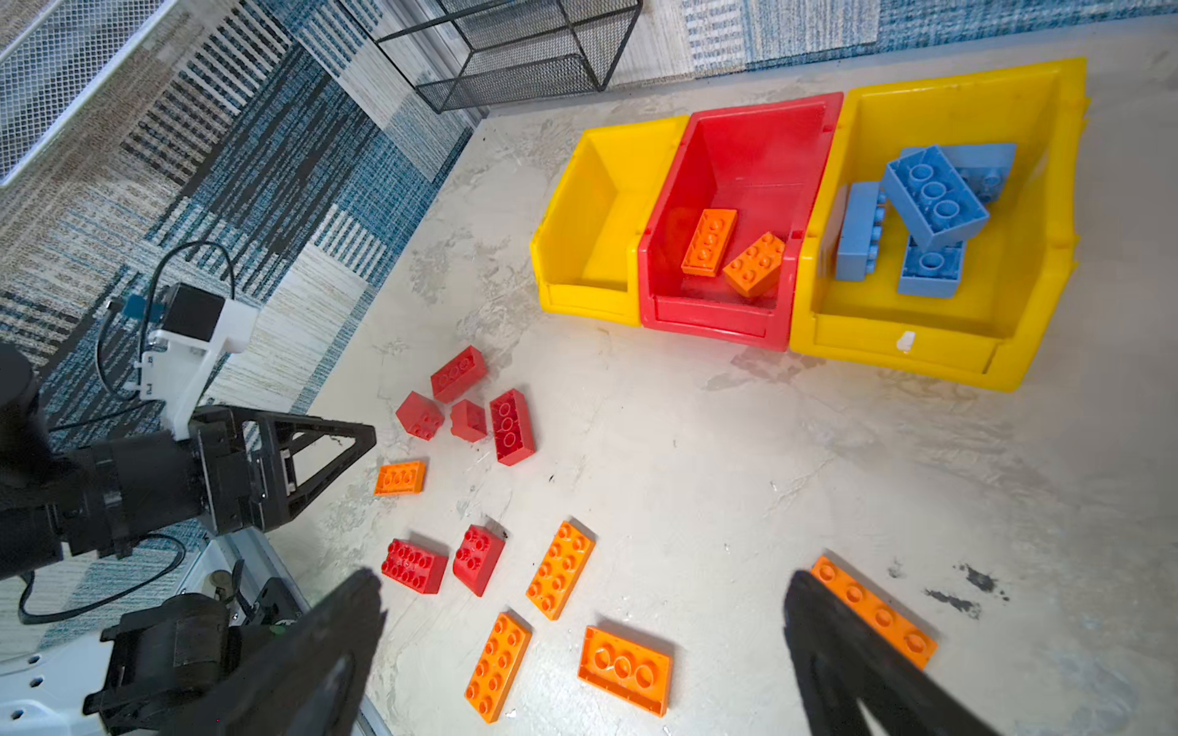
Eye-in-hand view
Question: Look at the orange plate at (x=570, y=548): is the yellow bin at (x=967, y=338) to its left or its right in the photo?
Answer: right

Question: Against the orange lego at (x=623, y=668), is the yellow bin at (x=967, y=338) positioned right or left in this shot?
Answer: right

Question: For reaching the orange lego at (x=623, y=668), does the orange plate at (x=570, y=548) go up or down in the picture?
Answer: down

